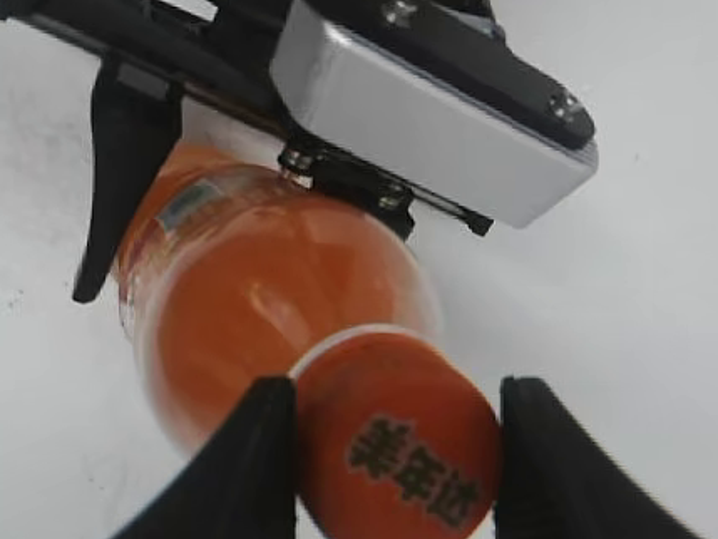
Q1. Given 70mm, is the point at (417,151) nearer the camera than that? (Y/N)
A1. N

Q2. Compare the depth of the point at (666,37) and the point at (551,538). Which is farther? Answer in a sentence.
A2. Of the point at (666,37) and the point at (551,538), the one farther from the camera is the point at (666,37).

Q3. Depth to the point at (529,57), please. Answer in a sentence.
A3. Relative to the camera, the point at (529,57) sits at a depth of 365mm.

Q4. Can you tell how far the point at (523,186) is from the camera? Answer in a sentence.
A4. From the viewpoint of this photo, the point at (523,186) is 172mm away.

Q5. For my depth test, please say which of the point at (700,86) and the point at (404,513) is the farther object. Answer in a sentence.
A5. Of the pair the point at (700,86) and the point at (404,513), the one farther out is the point at (700,86).

Q6. how far apart the point at (404,513) and the point at (523,186)
Answer in a sentence.
A6. Measured point to point, the point at (404,513) and the point at (523,186) are 88mm apart.

